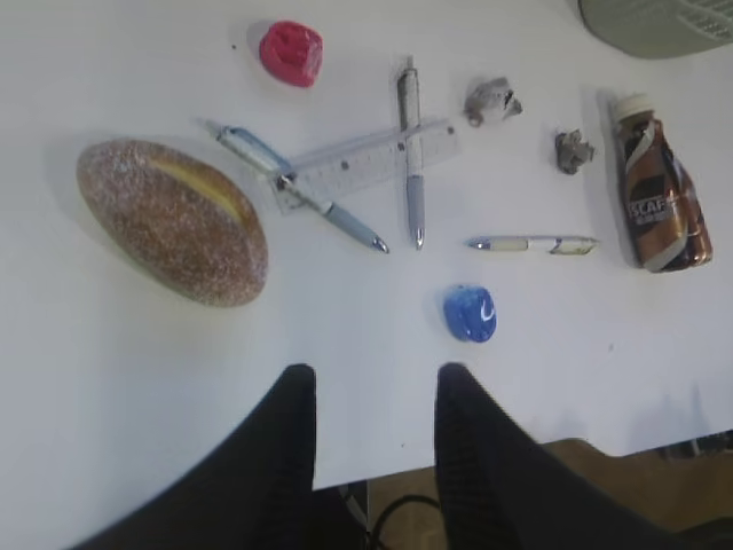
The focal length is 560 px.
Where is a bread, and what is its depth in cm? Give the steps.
Position in the image: (166, 206)
Endpoints: (94, 146), (262, 287)
Size in the image = sqrt((262 - 94)^2 + (287 - 146)^2) = 219 px
Real size: about 11.2 cm
Depth = focal length * real size / size in the image = 560 * 11.2 / 219 = 28.6 cm
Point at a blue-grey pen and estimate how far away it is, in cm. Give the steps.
Position in the image: (237, 140)
Endpoints: (219, 126), (388, 252)
Size in the image = sqrt((388 - 219)^2 + (252 - 126)^2) = 211 px
Real size: about 14.0 cm
Depth = focal length * real size / size in the image = 560 * 14.0 / 211 = 37.2 cm
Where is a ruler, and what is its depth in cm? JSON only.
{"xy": [349, 166], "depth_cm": 38.5}
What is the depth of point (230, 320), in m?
0.343
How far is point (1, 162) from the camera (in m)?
0.293
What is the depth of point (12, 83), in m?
0.300
